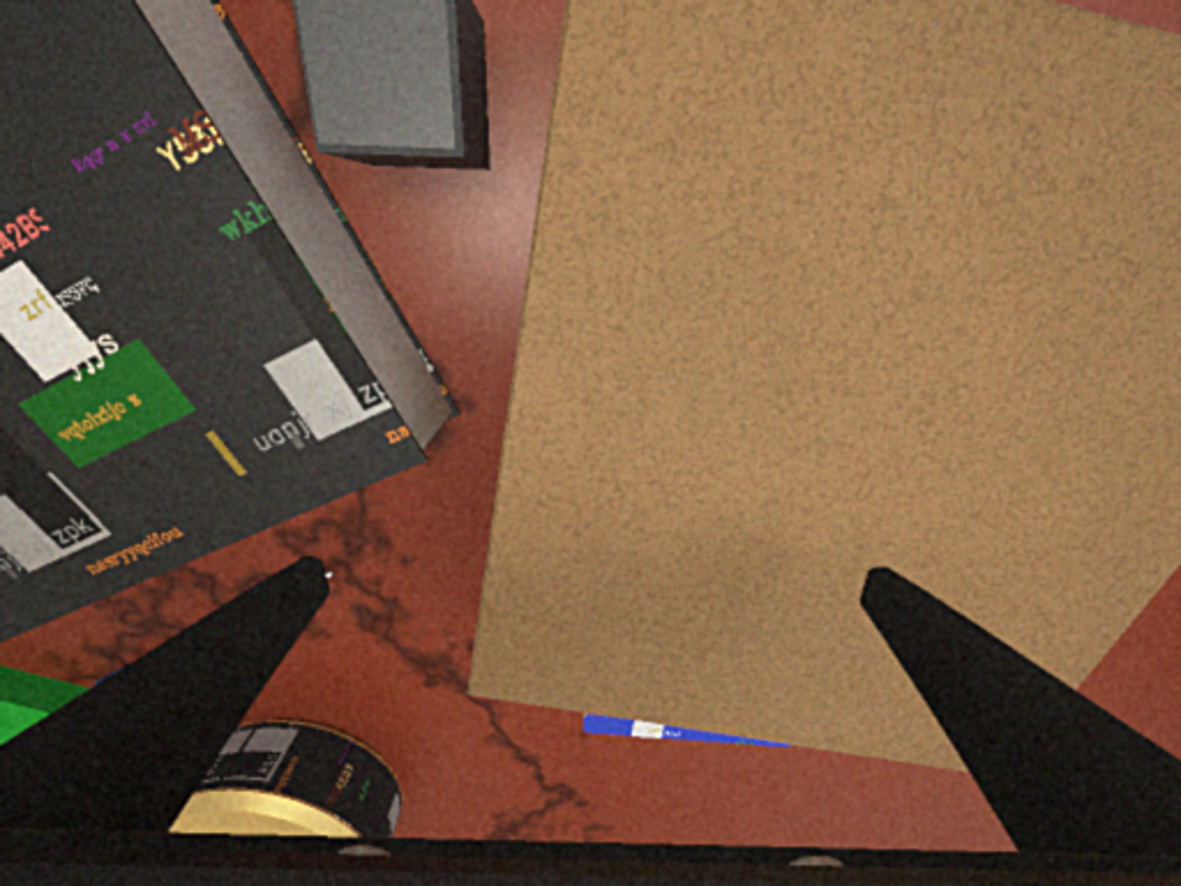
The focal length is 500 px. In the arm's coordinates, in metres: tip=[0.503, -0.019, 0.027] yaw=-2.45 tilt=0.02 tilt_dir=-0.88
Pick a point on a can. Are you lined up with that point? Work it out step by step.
Can: pixel (296, 785)
Spot straight below the gripper: (594, 531)
Offset right in the picture ≈ -0.105 m
Offset up in the picture ≈ -0.124 m
Picture right, in the arm's axes = (cos(yaw), sin(yaw)) = (cos(-2.45), sin(-2.45)) = (-0.770, -0.638)
Picture up, in the arm's axes = (-sin(yaw), cos(yaw)) = (0.638, -0.770)
Move = offset right · picture right + offset up · picture up = -0.105 · (-0.770, -0.638) + (-0.124) · (0.638, -0.770) = (0.002, 0.162) m
Target = tip + move = (0.503, -0.019) + (0.002, 0.162) = (0.505, 0.143) m
Length of the move = √(0.002² + 0.162²) = 0.162 m
Lined up (within 0.02 m)? 0.162 ≥ 0.02, so no
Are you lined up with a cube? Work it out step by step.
Cube: pixel (397, 81)
Spot straight below the gripper: (594, 531)
Offset right in the picture ≈ -0.038 m
Offset up in the picture ≈ 0.085 m
Picture right, in the arm's axes = (cos(yaw), sin(yaw)) = (cos(-2.45), sin(-2.45)) = (-0.770, -0.638)
Picture up, in the arm's axes = (-sin(yaw), cos(yaw)) = (0.638, -0.770)
Move = offset right · picture right + offset up · picture up = -0.038 · (-0.770, -0.638) + 0.085 · (0.638, -0.770) = (0.083, -0.041) m
Target = tip + move = (0.503, -0.019) + (0.083, -0.041) = (0.586, -0.060) m
Length of the move = √(0.083² + (-0.041)²) = 0.093 m
Lined up (within 0.02 m)? 0.093 ≥ 0.02, so no
